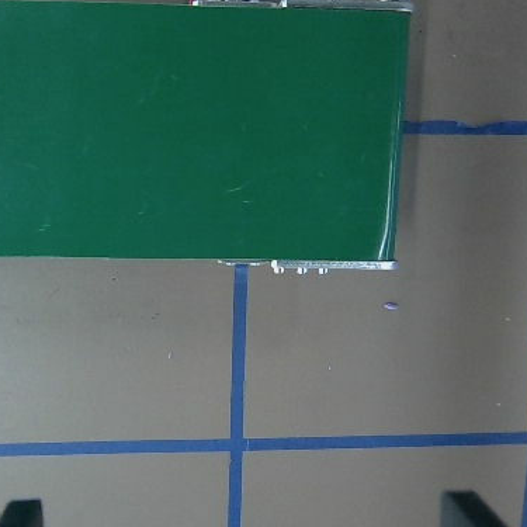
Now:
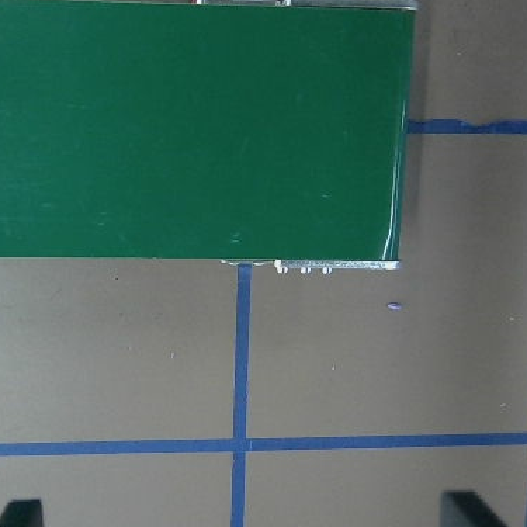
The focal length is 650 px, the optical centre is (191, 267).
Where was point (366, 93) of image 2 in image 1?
[362, 94]
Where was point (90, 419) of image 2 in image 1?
[88, 419]
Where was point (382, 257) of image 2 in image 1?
[378, 258]
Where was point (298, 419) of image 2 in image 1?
[295, 419]
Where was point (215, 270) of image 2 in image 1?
[212, 270]
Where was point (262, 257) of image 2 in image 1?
[258, 258]
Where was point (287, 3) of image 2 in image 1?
[283, 5]
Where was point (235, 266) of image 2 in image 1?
[232, 266]
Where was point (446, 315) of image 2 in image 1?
[442, 315]
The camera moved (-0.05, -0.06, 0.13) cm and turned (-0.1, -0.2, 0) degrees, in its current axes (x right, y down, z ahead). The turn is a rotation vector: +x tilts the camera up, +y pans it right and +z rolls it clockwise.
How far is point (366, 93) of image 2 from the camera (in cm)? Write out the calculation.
Same point in image 1: (362, 94)
Lens distortion: small
Corrected for the turn = (362, 94) rotated by (0.1, 0.2, 0) degrees = (365, 93)
Disparity in x = 365 - 366 = -1 px, too small to triangulate
Depth ≈ 39.1 cm
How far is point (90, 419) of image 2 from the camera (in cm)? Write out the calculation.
Same point in image 1: (88, 419)
Lens distortion: small
Corrected for the turn = (88, 419) rotated by (0.1, 0.2, 0) degrees = (90, 418)
Disparity in y = 418 - 419 = -1 px, too small to triangulate
Depth ≈ 48.5 cm
